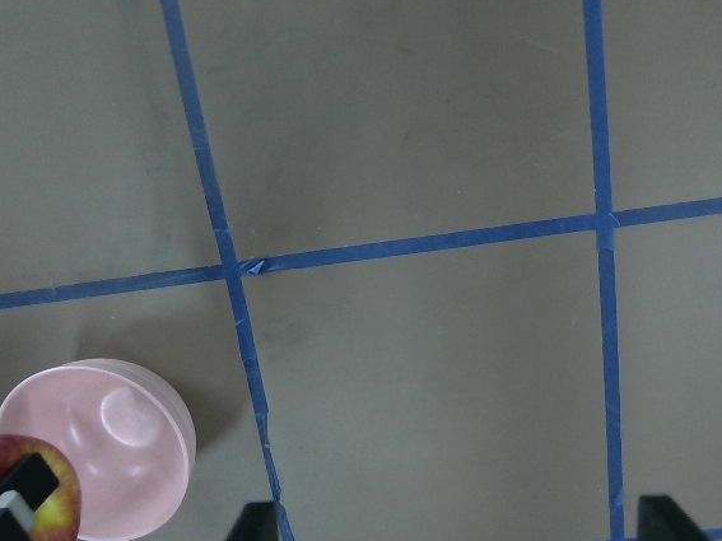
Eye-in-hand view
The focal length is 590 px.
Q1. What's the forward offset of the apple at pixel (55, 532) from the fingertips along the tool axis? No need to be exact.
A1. Close to 0.13 meters.

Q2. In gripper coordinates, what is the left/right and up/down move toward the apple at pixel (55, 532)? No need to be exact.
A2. You'd move 0.19 meters left and 0.07 meters down.

